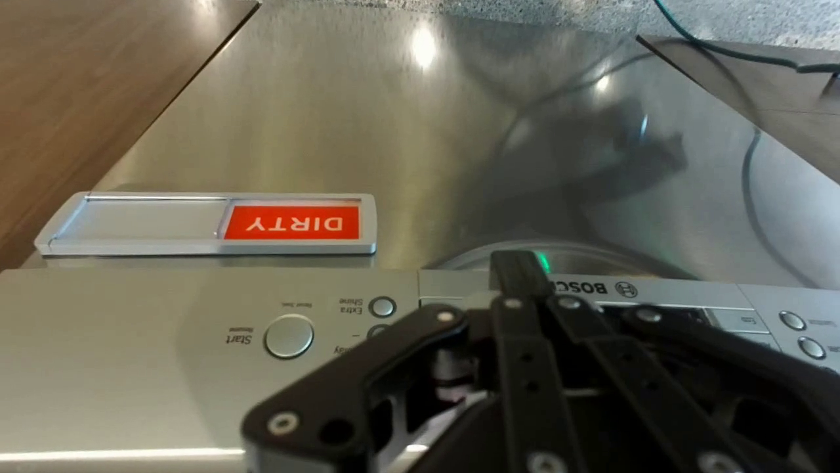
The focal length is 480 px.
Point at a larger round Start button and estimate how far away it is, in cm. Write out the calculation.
Pixel: (290, 334)
Edge pixels: (264, 336), (313, 336)
Size in pixels = 313 - 264 = 49 px
True size ≈ 2.2 cm
Depth = focal length * true size / size in pixels = 480 * 2.2 / 49 = 21.6 cm
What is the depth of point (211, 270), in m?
0.245
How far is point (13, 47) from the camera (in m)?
0.510
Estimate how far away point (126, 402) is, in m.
0.194
